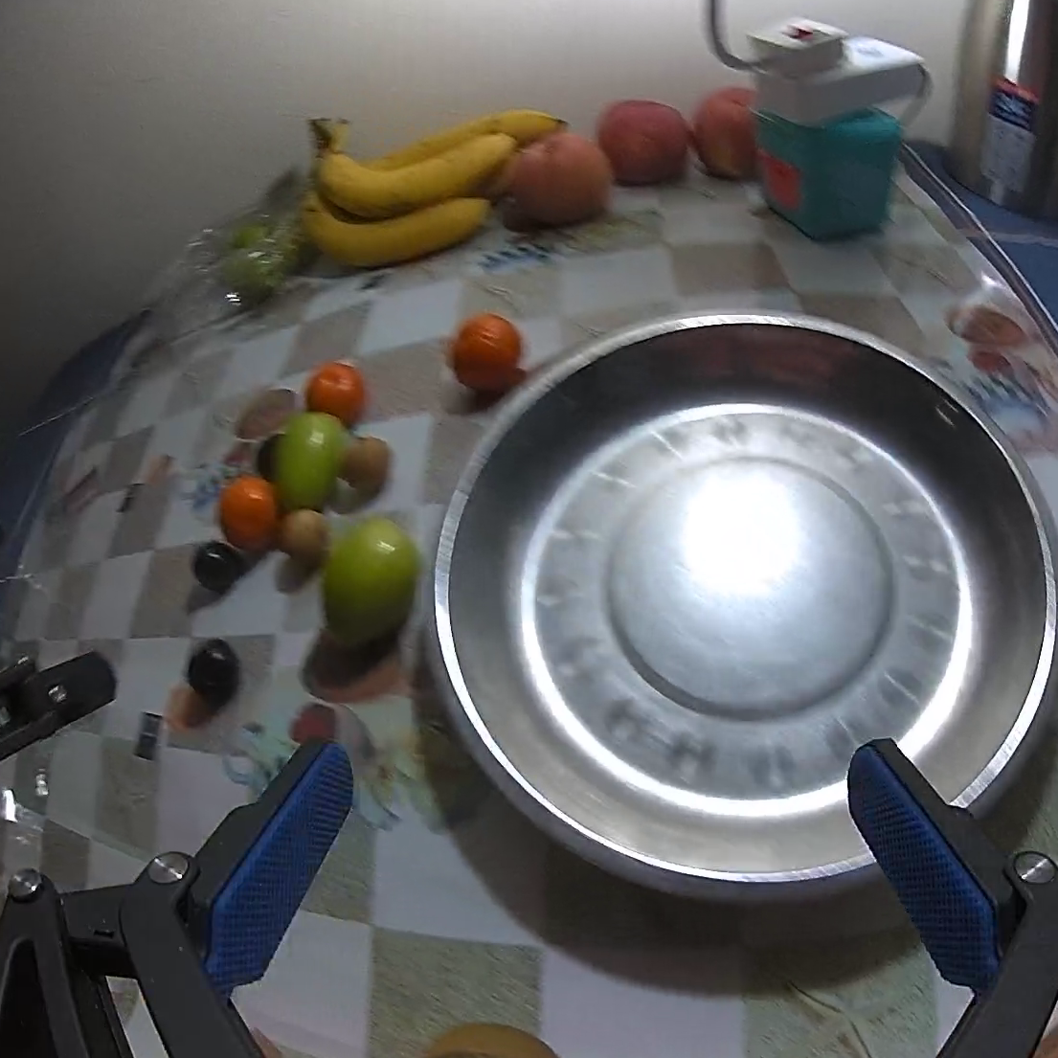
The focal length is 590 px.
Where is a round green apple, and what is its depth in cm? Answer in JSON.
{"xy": [371, 562], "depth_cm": 21.7}
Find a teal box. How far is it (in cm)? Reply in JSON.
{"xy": [829, 173], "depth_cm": 27.3}
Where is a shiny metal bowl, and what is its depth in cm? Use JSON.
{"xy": [733, 550], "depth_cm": 22.9}
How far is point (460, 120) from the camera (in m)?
0.400
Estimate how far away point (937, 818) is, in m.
0.076
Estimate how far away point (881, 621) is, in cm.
20.3
